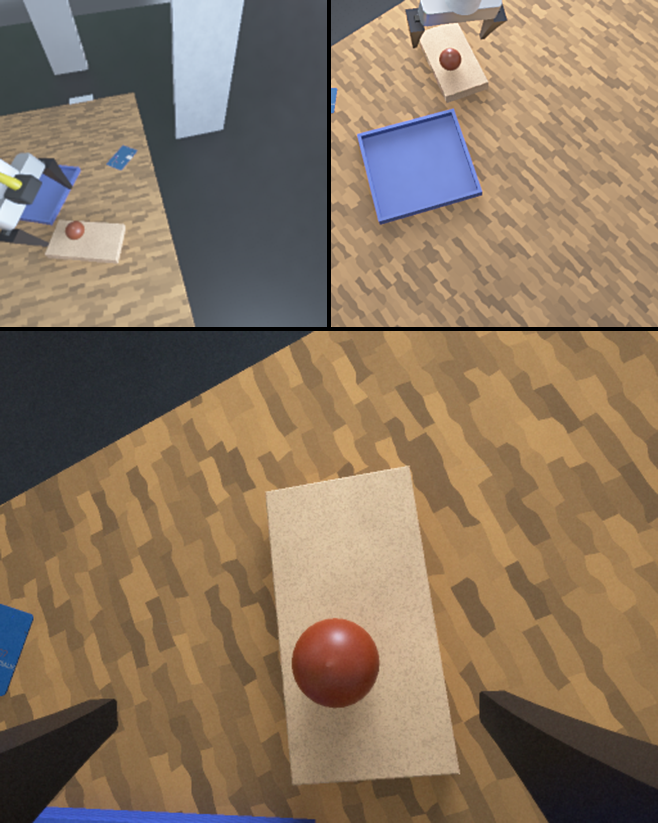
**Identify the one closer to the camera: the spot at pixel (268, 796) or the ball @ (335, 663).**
the ball @ (335, 663)

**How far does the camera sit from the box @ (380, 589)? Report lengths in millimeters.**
about 204 mm

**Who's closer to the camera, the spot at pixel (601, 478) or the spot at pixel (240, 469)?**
the spot at pixel (601, 478)

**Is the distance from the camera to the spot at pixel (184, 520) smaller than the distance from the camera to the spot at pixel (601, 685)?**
nope

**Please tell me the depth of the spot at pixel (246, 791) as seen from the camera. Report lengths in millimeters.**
about 220 mm

